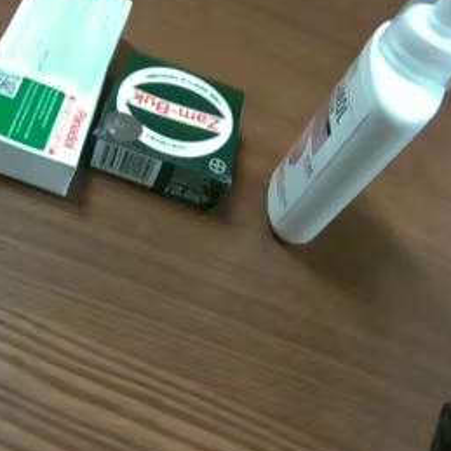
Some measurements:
Not the length, the width: how wide is the green Zam-Buk box at (168,127), in cm? Just the number. 6.3
Report the depth value at the green Zam-Buk box at (168,127). Report lengths in cm. Just the number. 25.7
Along the viewing direction, how far away is the white spray bottle, in cm? Just the number. 20.0
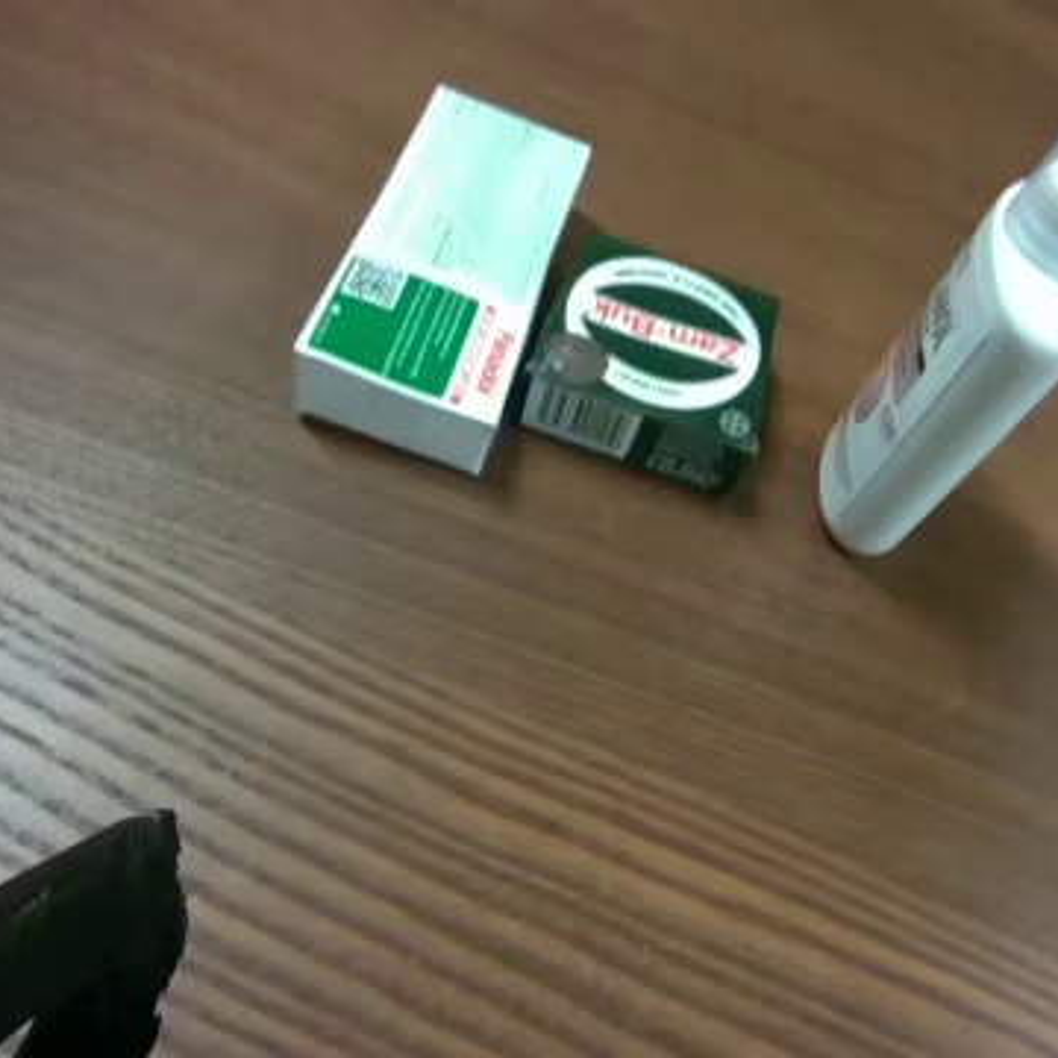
Not the length, the width: how wide is the white-and-green box at (412,339), in cm? Just the number. 4.9
Report the depth value at the white spray bottle. Report lengths in cm. Just the number. 20.1
Along the viewing direction, how far away is the white-and-green box at (412,339), in cm? Just the number. 23.5
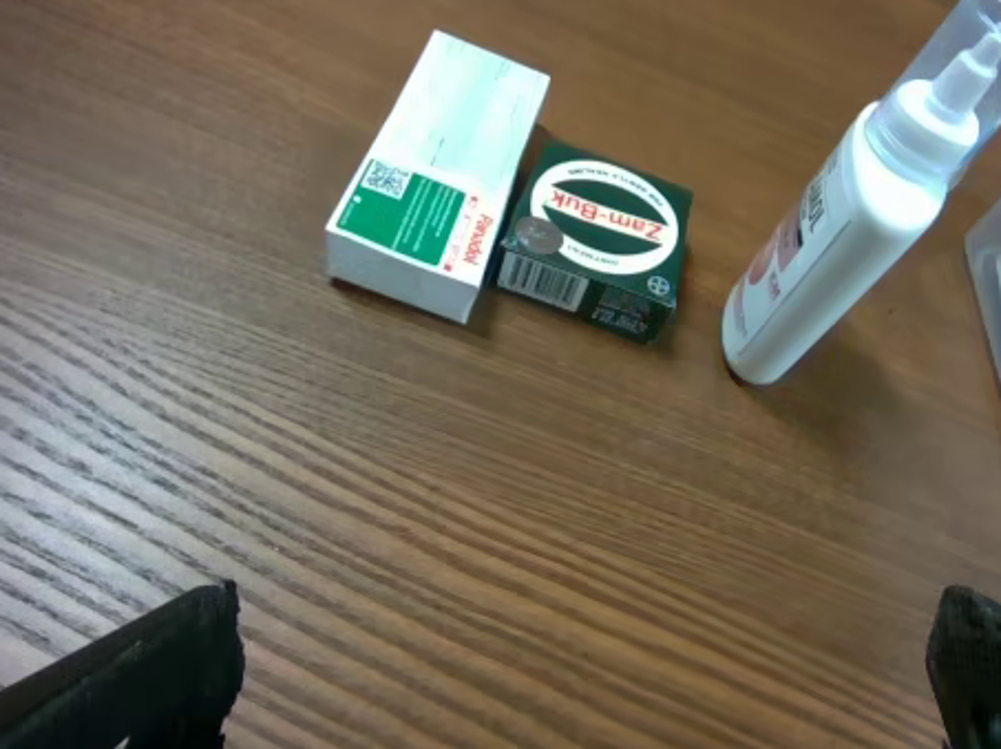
Report the depth value at the white-and-green box at (418,215). Report lengths in cm. Just the number. 23.6
Along the viewing direction, how far away is the green Zam-Buk box at (595,237), in cm? Just the number. 25.7
